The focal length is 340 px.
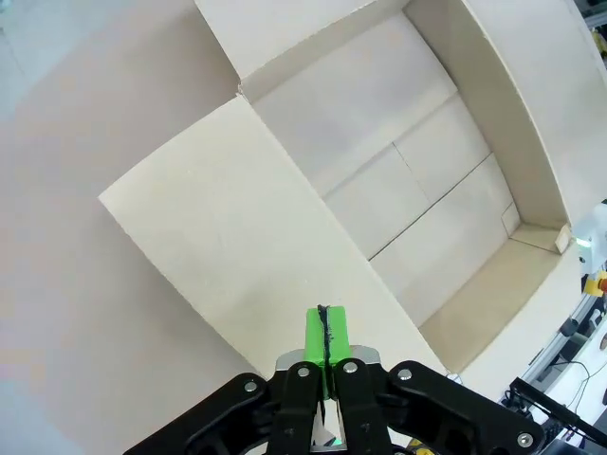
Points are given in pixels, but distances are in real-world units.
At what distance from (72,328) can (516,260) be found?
1.858ft

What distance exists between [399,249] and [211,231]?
0.838ft

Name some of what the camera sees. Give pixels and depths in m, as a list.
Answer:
- open cardboard box (409, 171): 0.388 m
- beige worktop (66, 312): 0.326 m

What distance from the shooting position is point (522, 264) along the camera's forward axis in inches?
15.10

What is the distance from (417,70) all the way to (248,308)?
1.105 feet

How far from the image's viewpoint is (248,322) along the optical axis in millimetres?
223

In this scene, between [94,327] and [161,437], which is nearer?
[161,437]

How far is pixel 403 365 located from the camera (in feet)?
0.34

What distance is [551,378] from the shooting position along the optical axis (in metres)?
0.72

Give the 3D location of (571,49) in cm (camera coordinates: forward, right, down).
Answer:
(26.4, 30.9, -21.0)

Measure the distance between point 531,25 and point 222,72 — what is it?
1.134ft

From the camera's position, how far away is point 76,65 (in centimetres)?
28.7

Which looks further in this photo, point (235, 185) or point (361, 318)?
point (361, 318)

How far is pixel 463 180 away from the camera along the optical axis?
1.337 ft

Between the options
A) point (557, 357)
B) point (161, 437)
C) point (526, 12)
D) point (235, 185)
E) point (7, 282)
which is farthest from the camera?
point (557, 357)

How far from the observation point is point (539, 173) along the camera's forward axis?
1.153 feet

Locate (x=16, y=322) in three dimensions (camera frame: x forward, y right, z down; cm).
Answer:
(31.1, -35.8, 11.4)

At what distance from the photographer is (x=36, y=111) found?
28.4cm
